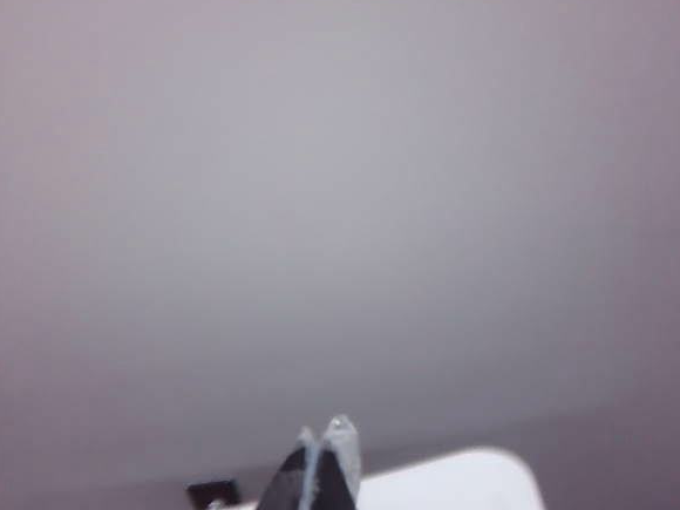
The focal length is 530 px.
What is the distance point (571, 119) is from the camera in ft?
2.253

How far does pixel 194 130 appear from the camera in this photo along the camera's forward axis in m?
0.741

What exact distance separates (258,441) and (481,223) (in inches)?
21.14

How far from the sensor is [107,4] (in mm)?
686

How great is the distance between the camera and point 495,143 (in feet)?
2.325

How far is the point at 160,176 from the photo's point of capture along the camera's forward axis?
771mm

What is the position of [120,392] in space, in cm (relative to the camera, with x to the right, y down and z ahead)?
(-37.2, 23.2, 92.5)

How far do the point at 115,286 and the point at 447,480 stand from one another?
590mm

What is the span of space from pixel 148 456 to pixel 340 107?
0.706 meters

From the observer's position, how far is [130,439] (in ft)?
3.160

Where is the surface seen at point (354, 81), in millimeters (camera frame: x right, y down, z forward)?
(19, -228, 697)

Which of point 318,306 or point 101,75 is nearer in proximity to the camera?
point 101,75

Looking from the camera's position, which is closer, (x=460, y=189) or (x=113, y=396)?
(x=460, y=189)

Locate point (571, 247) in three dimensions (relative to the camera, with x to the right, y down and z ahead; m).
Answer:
(0.330, -0.010, 0.752)

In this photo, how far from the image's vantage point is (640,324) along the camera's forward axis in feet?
2.573

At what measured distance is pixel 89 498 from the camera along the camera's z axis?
3.370ft

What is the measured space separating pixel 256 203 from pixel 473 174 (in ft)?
1.018

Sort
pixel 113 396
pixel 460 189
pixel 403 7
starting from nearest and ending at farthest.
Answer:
pixel 403 7
pixel 460 189
pixel 113 396

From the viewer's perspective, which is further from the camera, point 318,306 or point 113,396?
point 113,396

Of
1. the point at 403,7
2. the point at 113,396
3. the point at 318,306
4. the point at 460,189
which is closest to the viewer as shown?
the point at 403,7

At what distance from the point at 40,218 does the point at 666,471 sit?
3.533 feet

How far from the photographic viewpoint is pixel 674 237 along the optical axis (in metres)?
0.730
